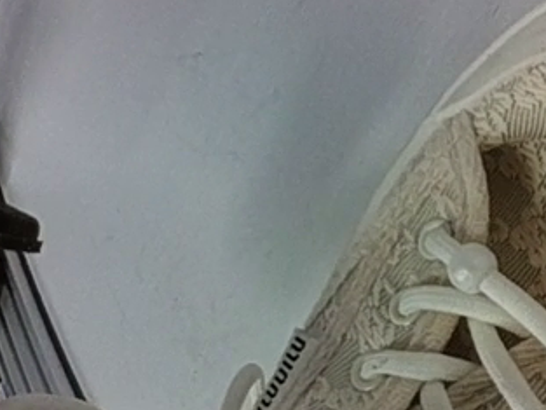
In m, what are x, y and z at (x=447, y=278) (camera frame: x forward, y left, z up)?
(0.118, -0.035, -0.015)

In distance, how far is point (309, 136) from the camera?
0.221 metres

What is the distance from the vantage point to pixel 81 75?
37.1cm

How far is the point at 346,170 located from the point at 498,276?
10.6 cm

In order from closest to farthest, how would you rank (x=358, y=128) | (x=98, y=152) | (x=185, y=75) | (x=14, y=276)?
(x=358, y=128), (x=185, y=75), (x=98, y=152), (x=14, y=276)

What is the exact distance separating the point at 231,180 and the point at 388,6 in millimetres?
98

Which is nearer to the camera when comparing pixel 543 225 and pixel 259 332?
pixel 543 225

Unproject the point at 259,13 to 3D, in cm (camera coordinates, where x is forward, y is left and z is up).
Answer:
(24.8, 0.7, 8.1)

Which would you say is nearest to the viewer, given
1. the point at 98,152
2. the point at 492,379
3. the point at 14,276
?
the point at 492,379

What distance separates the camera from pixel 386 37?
0.650 feet

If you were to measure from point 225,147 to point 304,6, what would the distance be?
0.068 metres

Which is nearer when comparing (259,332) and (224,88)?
(259,332)

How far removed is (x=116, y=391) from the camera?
0.320 metres

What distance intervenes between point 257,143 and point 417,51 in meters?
0.080

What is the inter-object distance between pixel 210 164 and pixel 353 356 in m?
0.152

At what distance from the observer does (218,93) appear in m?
0.263

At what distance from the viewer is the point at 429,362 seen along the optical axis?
113 mm

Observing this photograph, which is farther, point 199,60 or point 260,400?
point 199,60

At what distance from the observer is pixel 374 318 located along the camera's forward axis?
128 mm

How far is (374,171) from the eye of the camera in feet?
0.653

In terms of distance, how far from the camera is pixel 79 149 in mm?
363

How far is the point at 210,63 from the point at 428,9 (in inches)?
4.50

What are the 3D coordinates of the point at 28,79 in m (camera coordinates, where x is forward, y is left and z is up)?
(0.444, 0.194, 0.098)
